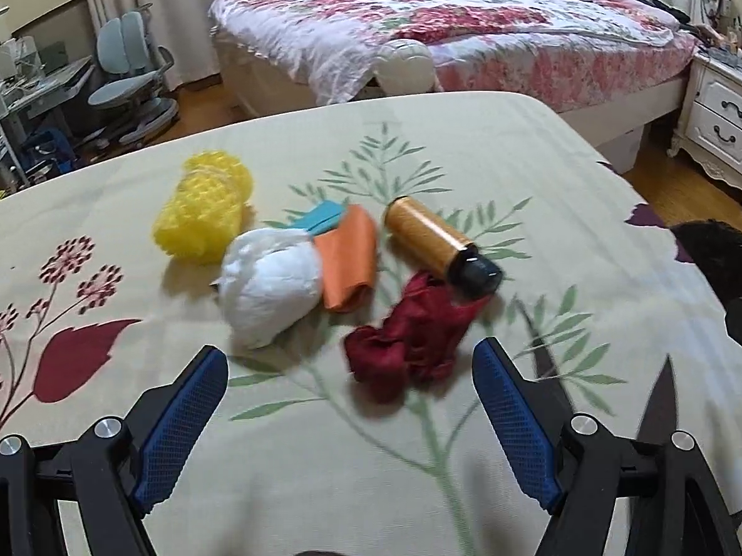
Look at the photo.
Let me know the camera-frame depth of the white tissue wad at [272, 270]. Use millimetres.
The camera is 162 mm from the white tissue wad at [272, 270].

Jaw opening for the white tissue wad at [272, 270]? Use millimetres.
Maybe 50 mm.

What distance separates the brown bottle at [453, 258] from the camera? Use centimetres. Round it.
It's 18 cm away.

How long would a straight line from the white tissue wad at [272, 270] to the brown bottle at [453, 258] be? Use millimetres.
Estimated: 83 mm.

